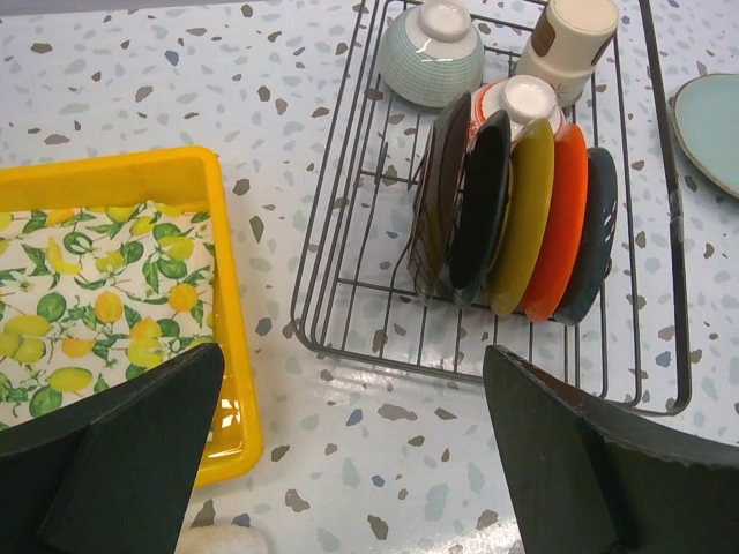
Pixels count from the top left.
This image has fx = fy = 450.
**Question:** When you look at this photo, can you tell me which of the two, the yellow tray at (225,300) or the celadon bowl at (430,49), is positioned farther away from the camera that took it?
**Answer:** the celadon bowl

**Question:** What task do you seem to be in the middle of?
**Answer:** I seem to be loading or unloading dishes at a wire drying rack.

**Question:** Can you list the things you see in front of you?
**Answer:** I see a wire rack holding plates, bowls and a cup, a yellow tray with a lemon-print lining, a pale plate at the right edge, a white object at the bottom edge, and my dark gripper fingers on a speckled surface.

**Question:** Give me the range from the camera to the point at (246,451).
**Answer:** about 27.6 centimetres

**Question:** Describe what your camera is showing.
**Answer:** My two dark gripper fingers are over a speckled white surface, with a wire rack of colorful upright plates and upside-down bowls ahead and a yellow tray lined with a lemon print on the left.

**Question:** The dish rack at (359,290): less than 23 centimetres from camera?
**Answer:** no

